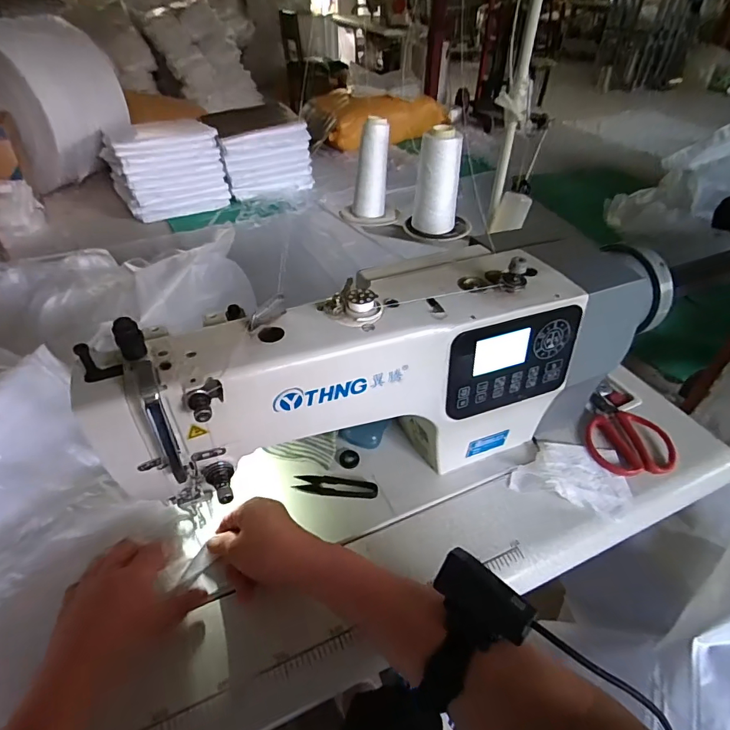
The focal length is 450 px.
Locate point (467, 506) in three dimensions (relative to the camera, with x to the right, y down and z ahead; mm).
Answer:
(118, 163, 518)

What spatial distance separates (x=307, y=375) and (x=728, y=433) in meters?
1.662

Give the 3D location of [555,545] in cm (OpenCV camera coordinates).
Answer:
(20.7, 19.5, 48.7)

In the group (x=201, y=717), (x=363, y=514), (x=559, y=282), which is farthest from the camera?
(x=363, y=514)

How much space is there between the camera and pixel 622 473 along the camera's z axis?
0.551 metres

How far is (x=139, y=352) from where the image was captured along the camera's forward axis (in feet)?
1.148

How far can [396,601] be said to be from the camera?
346 millimetres

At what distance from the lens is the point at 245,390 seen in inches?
14.65

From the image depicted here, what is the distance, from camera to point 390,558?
46.8cm

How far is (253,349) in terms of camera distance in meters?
0.371

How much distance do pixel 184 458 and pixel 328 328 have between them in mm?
162

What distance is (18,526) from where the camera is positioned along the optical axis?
1.405 ft

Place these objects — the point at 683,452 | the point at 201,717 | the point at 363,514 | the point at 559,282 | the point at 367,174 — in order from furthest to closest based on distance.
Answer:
the point at 367,174 → the point at 683,452 → the point at 363,514 → the point at 559,282 → the point at 201,717

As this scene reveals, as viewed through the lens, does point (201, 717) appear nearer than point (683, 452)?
Yes

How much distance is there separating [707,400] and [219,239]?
6.169 ft

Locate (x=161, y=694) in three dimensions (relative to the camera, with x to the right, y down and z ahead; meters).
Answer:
(-0.166, 0.269, 0.368)

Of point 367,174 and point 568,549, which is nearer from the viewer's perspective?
point 568,549

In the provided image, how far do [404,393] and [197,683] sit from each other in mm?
306

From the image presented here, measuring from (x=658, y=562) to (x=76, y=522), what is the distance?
2.628ft

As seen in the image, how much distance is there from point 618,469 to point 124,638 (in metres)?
0.548

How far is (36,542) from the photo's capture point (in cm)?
41.6

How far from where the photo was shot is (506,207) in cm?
77.8

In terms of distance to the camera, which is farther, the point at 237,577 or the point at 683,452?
the point at 683,452
